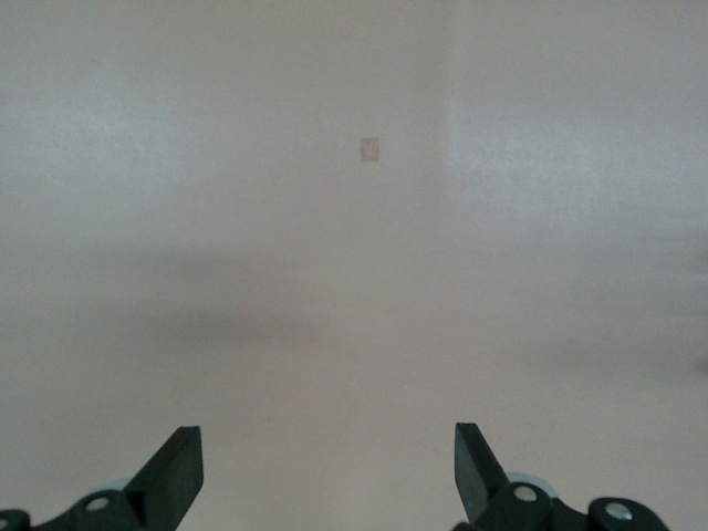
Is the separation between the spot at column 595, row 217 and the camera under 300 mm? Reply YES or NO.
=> NO
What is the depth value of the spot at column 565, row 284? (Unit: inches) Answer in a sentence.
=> Along the camera's viewing axis, the spot at column 565, row 284 is 22.3 in out.
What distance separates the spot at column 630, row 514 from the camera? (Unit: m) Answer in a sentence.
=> The estimated depth of the spot at column 630, row 514 from the camera is 0.092 m.
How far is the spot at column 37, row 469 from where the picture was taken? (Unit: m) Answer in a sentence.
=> The z-distance from the camera to the spot at column 37, row 469 is 0.622 m.
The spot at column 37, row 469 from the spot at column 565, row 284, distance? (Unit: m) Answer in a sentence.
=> A string stretched from the spot at column 37, row 469 to the spot at column 565, row 284 would measure 0.795 m.
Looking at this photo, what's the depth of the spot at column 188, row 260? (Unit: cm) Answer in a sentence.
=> From where the picture was taken, the spot at column 188, row 260 is about 57.1 cm away.
